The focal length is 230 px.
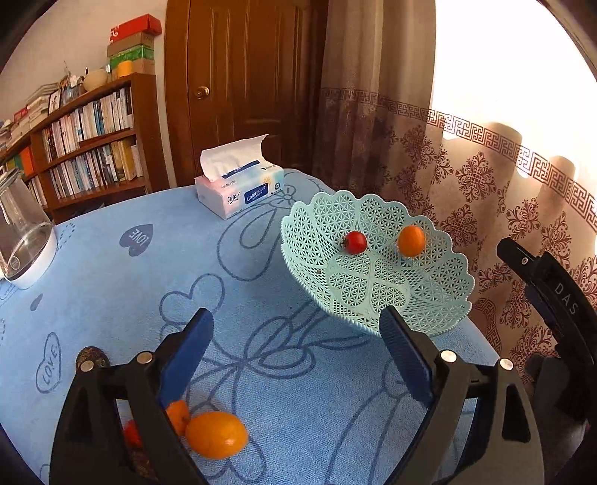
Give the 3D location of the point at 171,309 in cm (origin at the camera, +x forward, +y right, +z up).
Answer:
(20.5, -12.8, -6.5)

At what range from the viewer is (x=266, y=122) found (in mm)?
1056

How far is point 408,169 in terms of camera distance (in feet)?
2.494

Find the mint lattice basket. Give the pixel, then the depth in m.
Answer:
(440,306), 0.196 m

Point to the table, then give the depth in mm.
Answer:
[112, 280], 221 mm

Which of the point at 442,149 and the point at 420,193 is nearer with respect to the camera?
the point at 442,149

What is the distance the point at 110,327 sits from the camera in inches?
6.86

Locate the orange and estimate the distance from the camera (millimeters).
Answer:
(411,241), 249 millimeters

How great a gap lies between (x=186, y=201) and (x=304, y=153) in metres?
0.956

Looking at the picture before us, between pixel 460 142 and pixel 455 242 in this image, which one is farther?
pixel 455 242

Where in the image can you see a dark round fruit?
[92,357]

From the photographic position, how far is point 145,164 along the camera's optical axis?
84.3cm

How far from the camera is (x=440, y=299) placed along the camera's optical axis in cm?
20.5

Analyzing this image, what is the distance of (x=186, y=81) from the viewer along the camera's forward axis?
823mm

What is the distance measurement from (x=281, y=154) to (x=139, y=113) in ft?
2.532

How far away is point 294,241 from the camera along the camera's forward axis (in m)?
0.247

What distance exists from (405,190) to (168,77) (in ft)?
4.037

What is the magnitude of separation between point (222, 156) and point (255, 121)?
88.0 cm

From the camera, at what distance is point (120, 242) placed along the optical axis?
0.276m

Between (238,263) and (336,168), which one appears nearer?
(238,263)

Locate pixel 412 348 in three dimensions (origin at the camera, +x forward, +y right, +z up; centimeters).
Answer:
(7.4, 4.5, -3.9)

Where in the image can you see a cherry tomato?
(355, 241)
